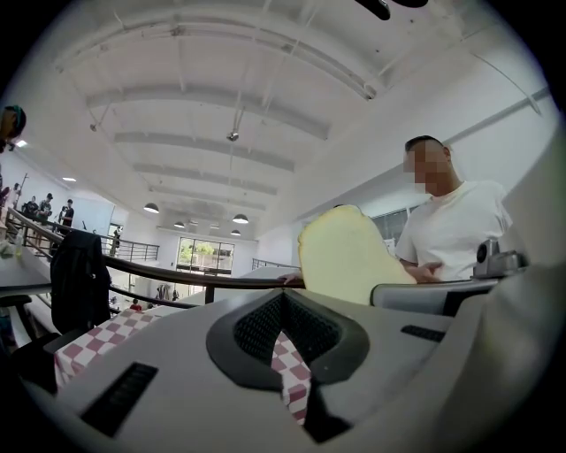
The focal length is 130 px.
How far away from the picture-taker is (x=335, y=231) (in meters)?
0.141

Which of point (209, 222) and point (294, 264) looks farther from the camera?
point (209, 222)

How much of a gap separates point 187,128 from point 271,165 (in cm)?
234.3

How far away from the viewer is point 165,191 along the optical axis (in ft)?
14.829

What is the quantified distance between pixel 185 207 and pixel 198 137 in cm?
425.4

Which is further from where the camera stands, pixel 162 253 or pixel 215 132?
pixel 162 253

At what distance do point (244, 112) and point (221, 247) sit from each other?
20.223 ft

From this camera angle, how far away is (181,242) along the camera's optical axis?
6.137 metres

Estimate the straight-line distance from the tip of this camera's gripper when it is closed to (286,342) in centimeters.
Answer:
76.2

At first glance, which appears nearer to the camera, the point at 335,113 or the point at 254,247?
the point at 335,113

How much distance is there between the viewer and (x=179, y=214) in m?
6.034

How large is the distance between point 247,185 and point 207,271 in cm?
505.7

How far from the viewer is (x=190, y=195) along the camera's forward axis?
5.004 m

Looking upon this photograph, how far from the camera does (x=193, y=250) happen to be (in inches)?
242.64

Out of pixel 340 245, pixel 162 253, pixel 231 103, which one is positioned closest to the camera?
pixel 340 245

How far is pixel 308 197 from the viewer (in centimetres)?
293.3

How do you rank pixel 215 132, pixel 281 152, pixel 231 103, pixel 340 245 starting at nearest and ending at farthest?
1. pixel 340 245
2. pixel 231 103
3. pixel 215 132
4. pixel 281 152

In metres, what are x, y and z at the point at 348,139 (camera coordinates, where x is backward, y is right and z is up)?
(-1.923, 1.129, 1.456)

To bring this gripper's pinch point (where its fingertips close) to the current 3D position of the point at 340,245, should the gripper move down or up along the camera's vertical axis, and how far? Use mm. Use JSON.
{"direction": "up", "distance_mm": 31}

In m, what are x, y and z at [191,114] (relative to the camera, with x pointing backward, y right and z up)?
(-1.990, -1.916, 2.305)

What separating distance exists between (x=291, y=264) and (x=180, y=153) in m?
4.594

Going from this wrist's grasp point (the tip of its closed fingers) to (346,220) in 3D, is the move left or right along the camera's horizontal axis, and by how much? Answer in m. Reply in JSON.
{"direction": "right", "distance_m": 0.063}

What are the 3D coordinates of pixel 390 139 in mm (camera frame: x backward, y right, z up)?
(-1189, 1301, 1029)

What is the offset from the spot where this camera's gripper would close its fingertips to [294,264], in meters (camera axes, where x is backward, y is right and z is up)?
(-3.528, 0.329, -1.065)

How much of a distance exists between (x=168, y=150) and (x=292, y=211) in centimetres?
407.4

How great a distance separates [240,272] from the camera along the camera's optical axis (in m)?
6.675

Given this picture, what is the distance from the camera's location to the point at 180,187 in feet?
15.008
